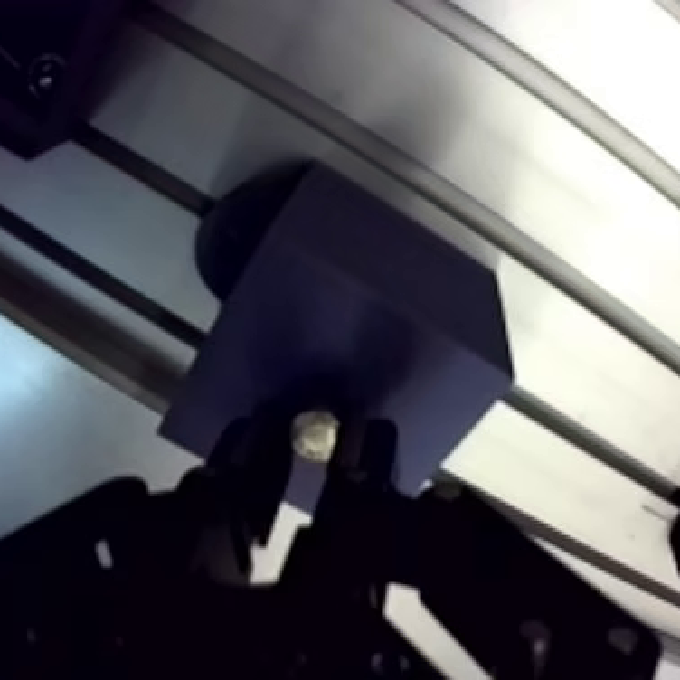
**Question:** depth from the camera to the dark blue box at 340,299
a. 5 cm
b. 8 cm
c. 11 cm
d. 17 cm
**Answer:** d.

